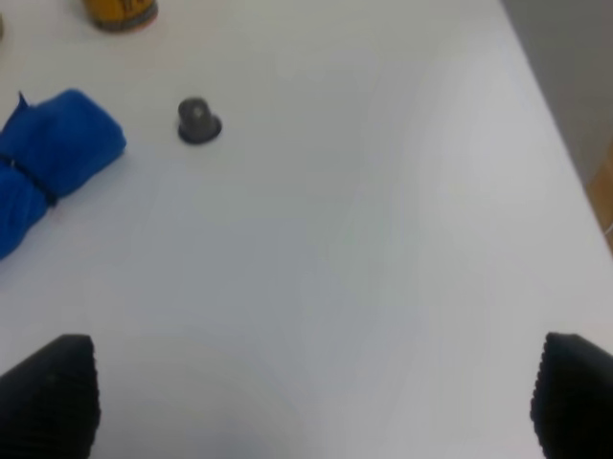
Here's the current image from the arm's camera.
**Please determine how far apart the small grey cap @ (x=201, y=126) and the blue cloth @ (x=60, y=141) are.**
Roughly 10.2 centimeters in a straight line.

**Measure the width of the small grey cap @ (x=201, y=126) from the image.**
That'd be about 3.3 centimeters.

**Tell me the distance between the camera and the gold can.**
52.3 centimeters from the camera.

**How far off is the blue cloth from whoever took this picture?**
About 41.0 centimeters from the camera.

